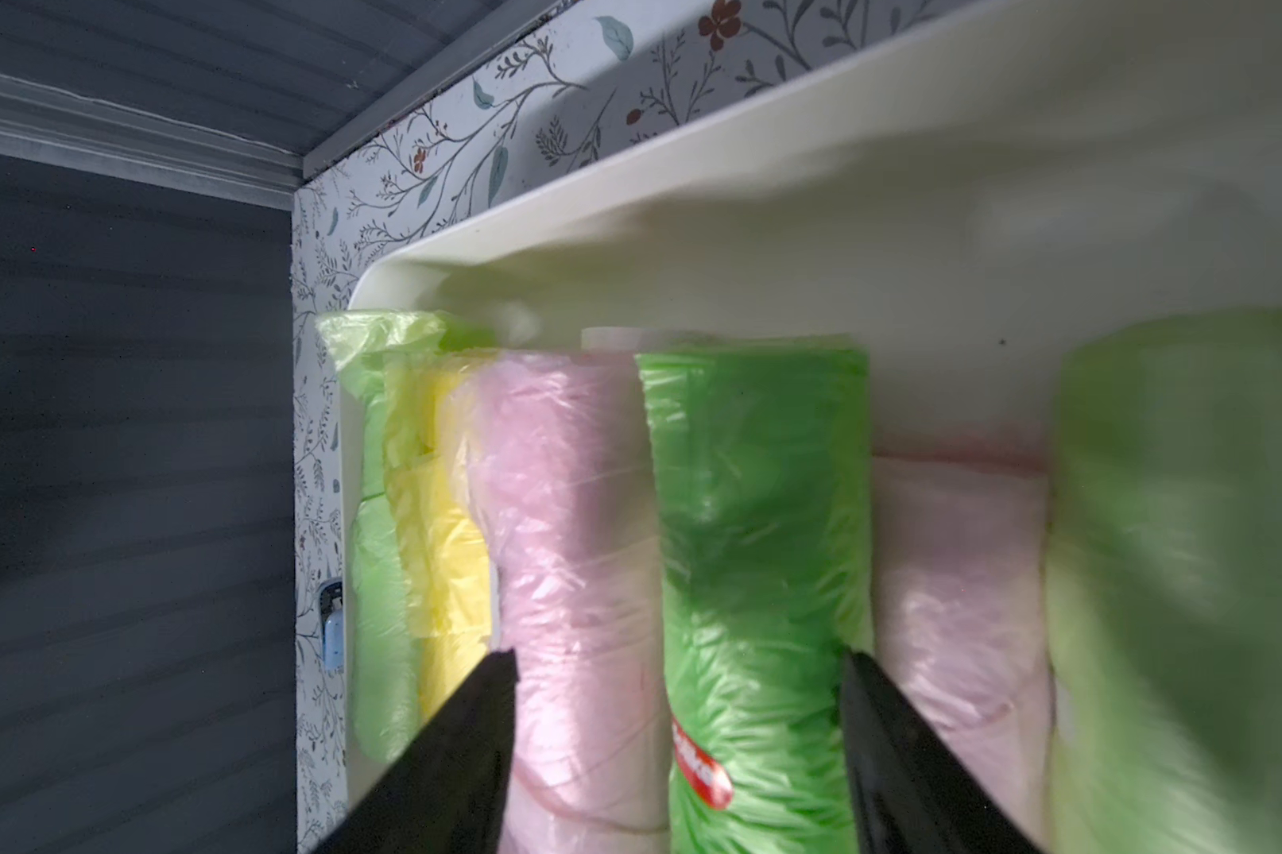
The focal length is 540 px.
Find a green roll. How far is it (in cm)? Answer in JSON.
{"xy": [755, 410], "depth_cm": 8.9}
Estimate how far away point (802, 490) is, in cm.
8.9
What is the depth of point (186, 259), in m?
0.505
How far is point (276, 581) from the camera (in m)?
0.565
